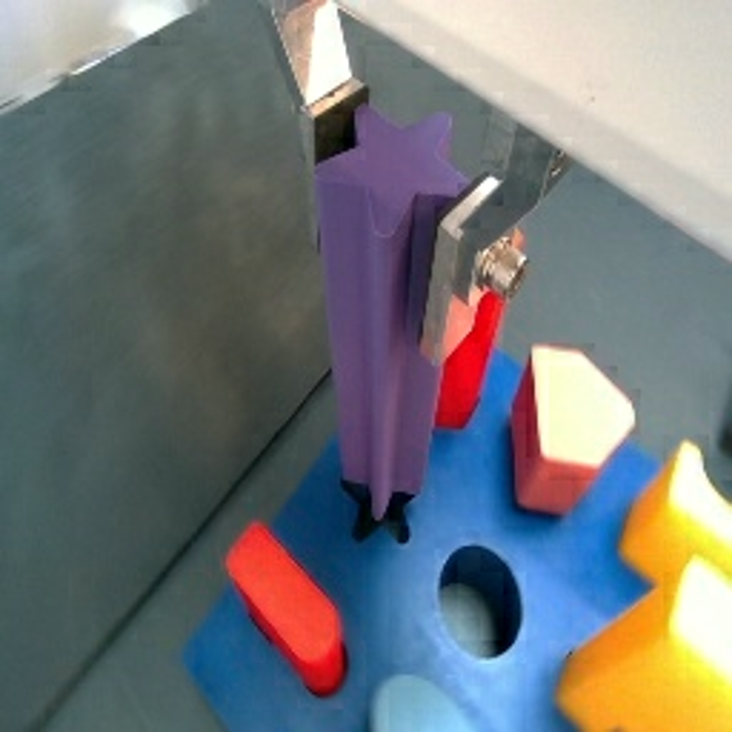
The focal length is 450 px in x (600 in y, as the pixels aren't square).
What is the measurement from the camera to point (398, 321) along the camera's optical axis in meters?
0.14

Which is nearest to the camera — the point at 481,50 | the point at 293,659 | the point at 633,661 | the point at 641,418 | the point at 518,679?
the point at 481,50

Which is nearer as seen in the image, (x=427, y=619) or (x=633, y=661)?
(x=633, y=661)

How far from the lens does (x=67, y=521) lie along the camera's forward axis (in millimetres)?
250

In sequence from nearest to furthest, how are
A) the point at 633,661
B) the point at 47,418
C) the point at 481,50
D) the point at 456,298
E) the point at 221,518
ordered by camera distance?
1. the point at 481,50
2. the point at 456,298
3. the point at 633,661
4. the point at 47,418
5. the point at 221,518

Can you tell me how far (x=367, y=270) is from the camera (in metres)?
0.12

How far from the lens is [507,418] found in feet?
0.92

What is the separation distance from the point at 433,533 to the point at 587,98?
0.682 feet

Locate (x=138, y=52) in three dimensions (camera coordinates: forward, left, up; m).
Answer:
(0.270, 0.133, 0.145)

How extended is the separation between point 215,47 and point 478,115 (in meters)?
0.27

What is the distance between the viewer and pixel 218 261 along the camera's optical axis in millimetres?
300

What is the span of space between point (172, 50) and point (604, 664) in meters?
0.34

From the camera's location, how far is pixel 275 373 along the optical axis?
0.32 meters

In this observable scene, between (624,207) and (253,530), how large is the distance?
0.45 metres

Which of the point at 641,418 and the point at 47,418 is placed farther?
the point at 641,418

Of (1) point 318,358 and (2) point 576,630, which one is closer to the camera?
(2) point 576,630

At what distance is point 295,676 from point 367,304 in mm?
153

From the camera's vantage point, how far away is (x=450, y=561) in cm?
24.7

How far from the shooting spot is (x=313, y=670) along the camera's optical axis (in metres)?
0.18

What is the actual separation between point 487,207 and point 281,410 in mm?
244

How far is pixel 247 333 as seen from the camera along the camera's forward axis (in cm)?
31.2

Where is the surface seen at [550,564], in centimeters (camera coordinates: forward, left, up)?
(23.9, -10.4, -7.9)

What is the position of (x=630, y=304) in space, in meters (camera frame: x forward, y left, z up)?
(0.395, -0.243, 0.043)
